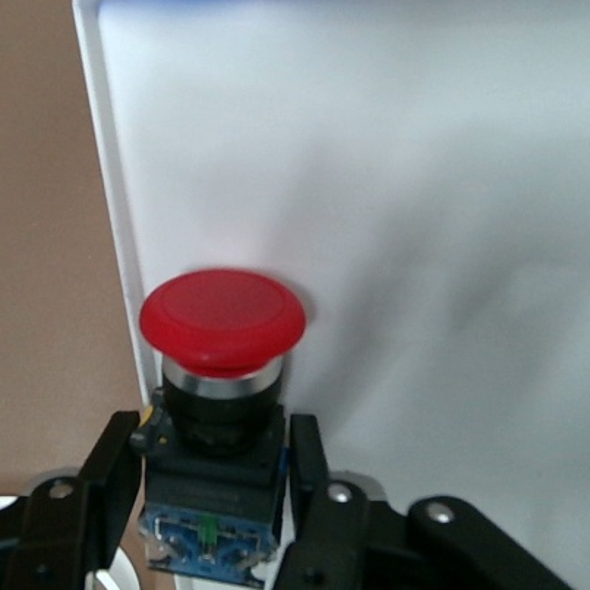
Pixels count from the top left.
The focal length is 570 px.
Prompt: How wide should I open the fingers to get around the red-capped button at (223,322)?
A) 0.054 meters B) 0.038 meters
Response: B) 0.038 meters

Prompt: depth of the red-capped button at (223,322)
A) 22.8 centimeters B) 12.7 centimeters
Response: B) 12.7 centimeters

